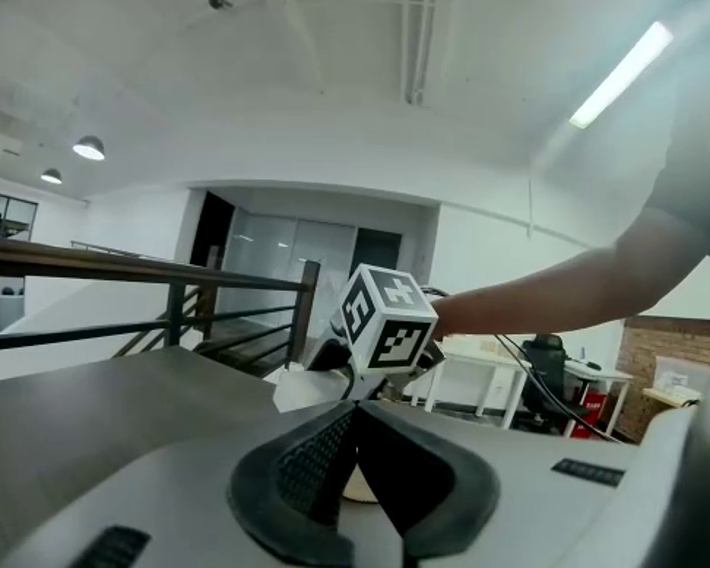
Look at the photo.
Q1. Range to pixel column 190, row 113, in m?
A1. Estimated at 2.657 m.

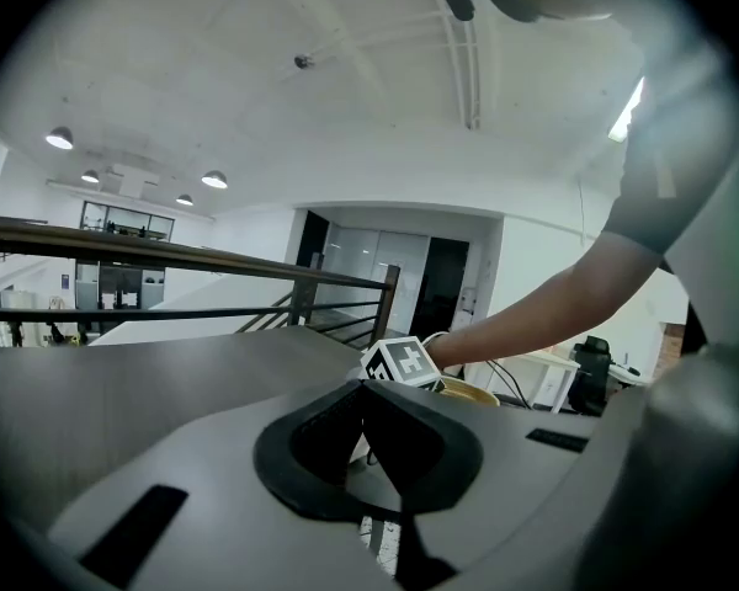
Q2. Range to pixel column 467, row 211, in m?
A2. Estimated at 2.116 m.

